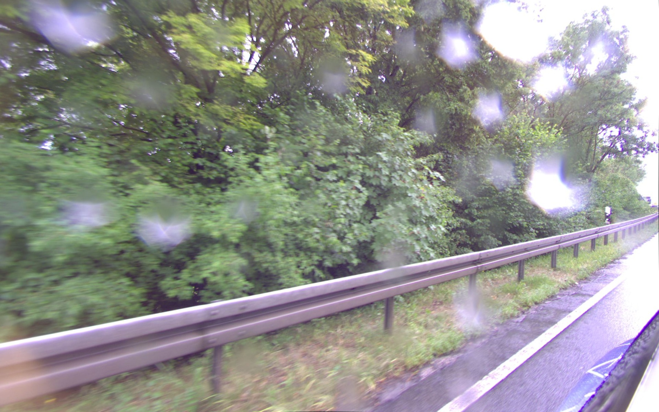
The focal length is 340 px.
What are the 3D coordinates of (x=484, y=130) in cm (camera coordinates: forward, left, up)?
(1105, -517, 224)

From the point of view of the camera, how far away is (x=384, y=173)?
235 inches

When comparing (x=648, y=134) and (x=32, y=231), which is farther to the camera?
(x=648, y=134)

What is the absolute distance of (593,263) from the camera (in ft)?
25.0

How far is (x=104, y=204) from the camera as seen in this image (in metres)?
3.62

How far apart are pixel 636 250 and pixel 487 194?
5396 millimetres

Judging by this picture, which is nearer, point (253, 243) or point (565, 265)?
point (253, 243)

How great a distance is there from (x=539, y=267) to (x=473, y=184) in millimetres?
2579

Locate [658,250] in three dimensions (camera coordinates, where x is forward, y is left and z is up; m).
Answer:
(10.60, -10.38, -1.44)

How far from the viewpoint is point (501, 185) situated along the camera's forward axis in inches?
362

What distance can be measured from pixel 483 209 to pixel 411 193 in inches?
171

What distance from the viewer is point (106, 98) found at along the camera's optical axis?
4711 mm

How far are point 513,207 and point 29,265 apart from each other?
1005 cm

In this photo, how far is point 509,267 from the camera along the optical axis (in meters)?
8.80

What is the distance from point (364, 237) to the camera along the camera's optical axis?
16.5ft

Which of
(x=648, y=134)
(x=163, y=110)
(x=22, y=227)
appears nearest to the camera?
(x=22, y=227)

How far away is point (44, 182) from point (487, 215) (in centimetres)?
913

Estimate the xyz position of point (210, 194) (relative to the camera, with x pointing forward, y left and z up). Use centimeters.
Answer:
(449, 150, 10)

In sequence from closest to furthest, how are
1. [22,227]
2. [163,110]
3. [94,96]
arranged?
[22,227]
[94,96]
[163,110]

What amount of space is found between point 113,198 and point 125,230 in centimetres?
34

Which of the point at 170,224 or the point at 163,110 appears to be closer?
the point at 170,224

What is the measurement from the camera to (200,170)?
544cm

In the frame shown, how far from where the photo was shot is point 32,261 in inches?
109
